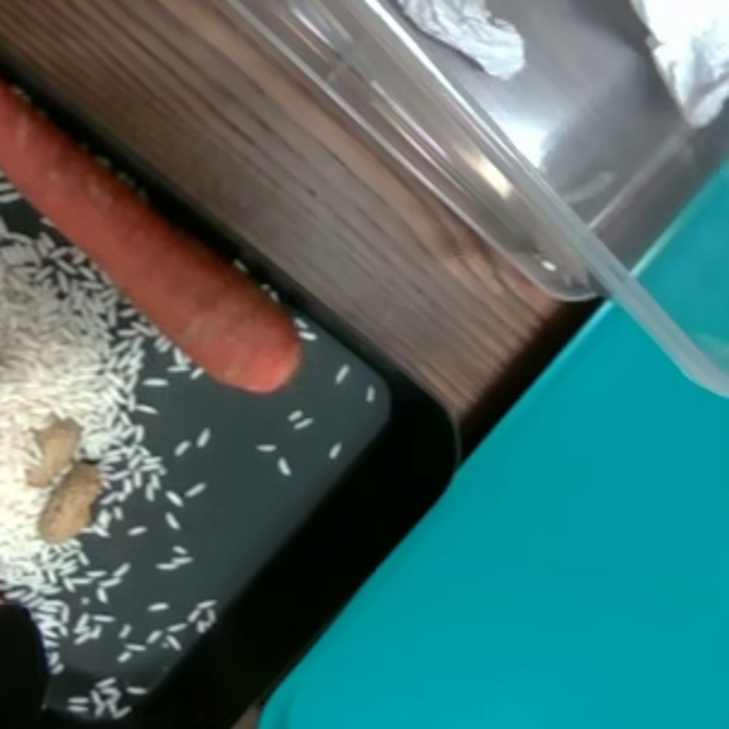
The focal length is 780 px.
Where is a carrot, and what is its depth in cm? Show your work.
Position in the image: (204, 302)
Opposite edges: (67, 237), (117, 180)
Span in pixels = √((117 − 67)² + (237 − 180)²) = 76 px
Actual span ≈ 2.0 cm
Depth = focal length × actual span ÷ span in pixels = 780 × 2.0 ÷ 76 = 20.5 cm
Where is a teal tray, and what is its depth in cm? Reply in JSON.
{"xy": [543, 665], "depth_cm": 33.7}
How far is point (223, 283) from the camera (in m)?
0.217
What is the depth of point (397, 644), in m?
0.310
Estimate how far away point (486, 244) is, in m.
0.265
